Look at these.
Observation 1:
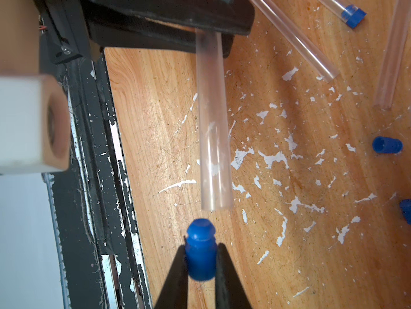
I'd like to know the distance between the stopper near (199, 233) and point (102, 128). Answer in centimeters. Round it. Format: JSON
{"result_cm": 24}

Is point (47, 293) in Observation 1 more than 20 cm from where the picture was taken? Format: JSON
{"result": true}

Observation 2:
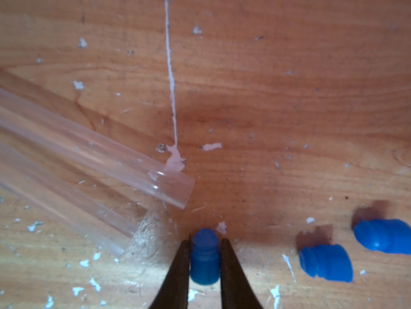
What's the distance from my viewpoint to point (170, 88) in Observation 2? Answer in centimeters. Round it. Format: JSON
{"result_cm": 9}

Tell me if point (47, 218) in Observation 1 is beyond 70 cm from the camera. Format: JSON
{"result": false}

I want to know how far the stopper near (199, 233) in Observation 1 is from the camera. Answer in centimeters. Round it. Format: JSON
{"result_cm": 9}

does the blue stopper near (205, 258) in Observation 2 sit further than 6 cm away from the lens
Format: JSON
{"result": true}

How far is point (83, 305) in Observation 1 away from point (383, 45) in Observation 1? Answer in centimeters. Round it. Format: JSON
{"result_cm": 48}

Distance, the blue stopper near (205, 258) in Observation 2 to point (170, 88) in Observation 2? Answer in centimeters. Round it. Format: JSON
{"result_cm": 8}

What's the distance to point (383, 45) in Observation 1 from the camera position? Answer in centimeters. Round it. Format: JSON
{"result_cm": 21}

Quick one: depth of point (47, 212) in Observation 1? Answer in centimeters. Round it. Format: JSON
{"result_cm": 28}

